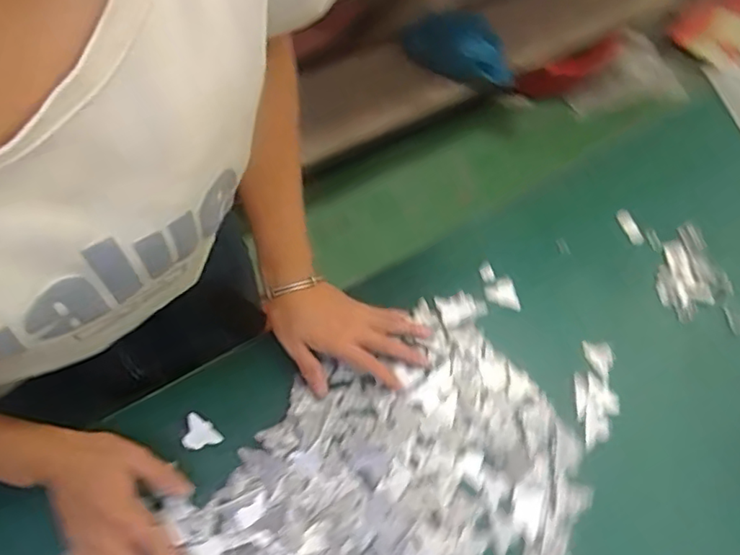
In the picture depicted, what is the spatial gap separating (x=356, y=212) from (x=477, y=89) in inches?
17.05

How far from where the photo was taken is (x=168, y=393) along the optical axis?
0.537 m

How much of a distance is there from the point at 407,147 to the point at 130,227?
1242 mm

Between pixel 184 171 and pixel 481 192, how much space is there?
1204mm

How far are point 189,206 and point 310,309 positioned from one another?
0.825 feet

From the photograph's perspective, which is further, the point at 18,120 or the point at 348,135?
the point at 348,135

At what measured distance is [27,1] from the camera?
0.198 m

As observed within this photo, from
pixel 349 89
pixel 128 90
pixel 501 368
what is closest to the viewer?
pixel 128 90

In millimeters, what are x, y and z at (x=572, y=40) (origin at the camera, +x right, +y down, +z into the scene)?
(540, -633, 1500)

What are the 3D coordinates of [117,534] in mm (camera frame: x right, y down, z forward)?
(-194, 199, 466)

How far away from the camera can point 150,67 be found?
0.244 m

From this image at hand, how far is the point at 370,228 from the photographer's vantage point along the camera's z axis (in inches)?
59.61

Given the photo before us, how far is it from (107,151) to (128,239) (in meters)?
0.047

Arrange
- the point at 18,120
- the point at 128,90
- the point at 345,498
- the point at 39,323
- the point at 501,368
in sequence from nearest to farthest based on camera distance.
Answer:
1. the point at 18,120
2. the point at 128,90
3. the point at 39,323
4. the point at 345,498
5. the point at 501,368

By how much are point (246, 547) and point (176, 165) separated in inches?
13.49

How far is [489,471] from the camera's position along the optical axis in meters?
0.514

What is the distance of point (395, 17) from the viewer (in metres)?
1.355

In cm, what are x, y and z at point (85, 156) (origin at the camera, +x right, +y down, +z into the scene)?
(-11.6, -5.0, 24.8)

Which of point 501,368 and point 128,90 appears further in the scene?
point 501,368

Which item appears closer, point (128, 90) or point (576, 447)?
point (128, 90)

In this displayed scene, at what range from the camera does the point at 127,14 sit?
0.227 meters

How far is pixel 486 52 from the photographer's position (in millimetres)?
1306

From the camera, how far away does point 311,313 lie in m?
0.534
